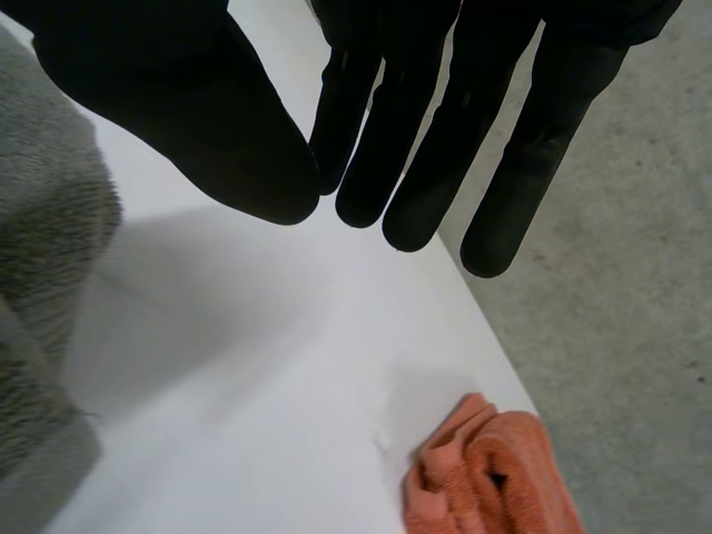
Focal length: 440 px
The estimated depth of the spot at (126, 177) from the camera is 0.236 m.
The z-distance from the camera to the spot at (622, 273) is 0.564 m.
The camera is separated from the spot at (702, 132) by 0.496 m.
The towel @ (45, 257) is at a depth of 0.184 m.
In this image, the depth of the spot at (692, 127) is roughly 0.498 m.
